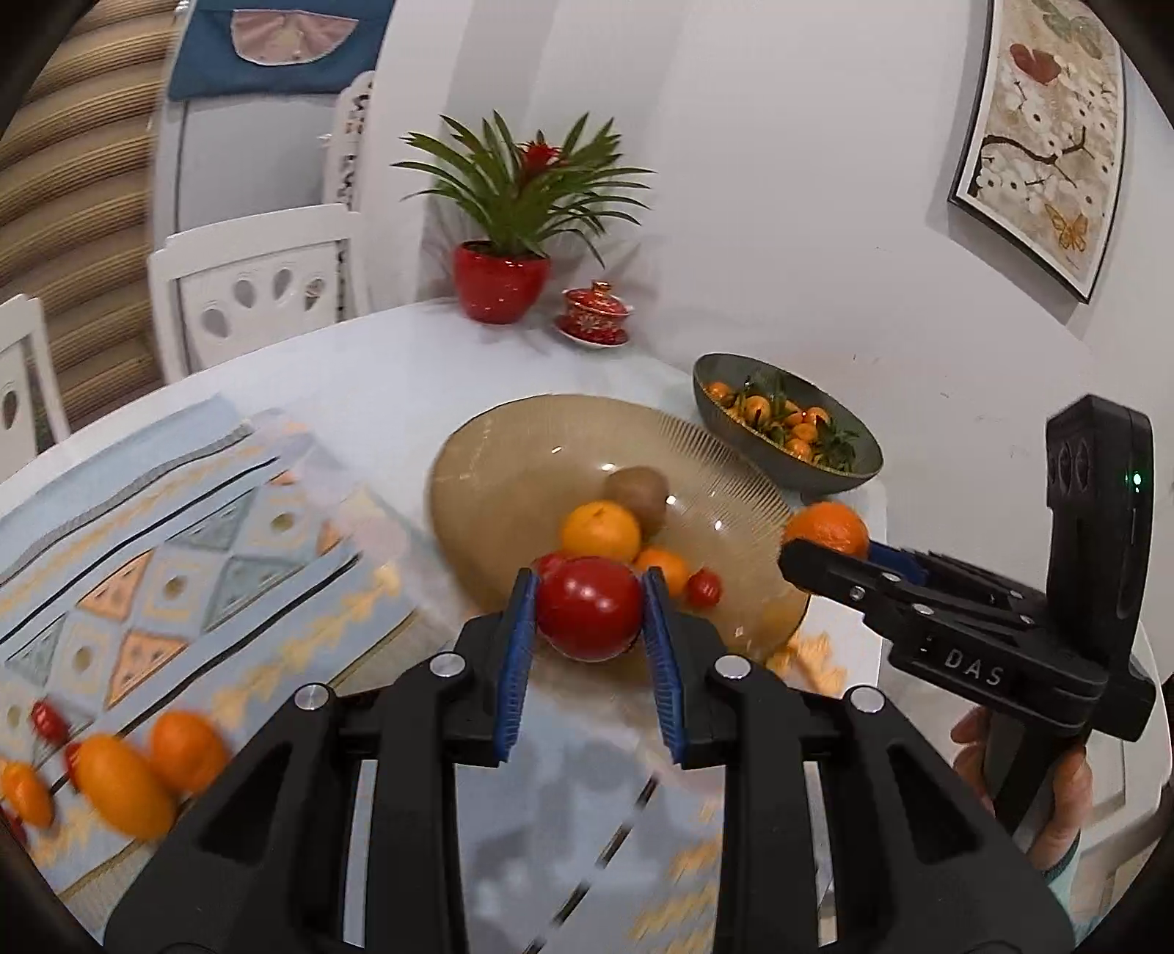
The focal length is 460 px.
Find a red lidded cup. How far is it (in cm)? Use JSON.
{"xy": [595, 316], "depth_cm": 63.0}
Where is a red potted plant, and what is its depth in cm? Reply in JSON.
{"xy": [507, 272], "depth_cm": 60.3}
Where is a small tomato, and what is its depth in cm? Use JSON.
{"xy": [703, 588], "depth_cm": 30.8}
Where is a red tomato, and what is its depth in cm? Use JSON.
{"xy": [589, 607], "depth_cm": 10.9}
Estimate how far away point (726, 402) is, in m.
0.531
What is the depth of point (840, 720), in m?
0.062
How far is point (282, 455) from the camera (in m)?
0.316
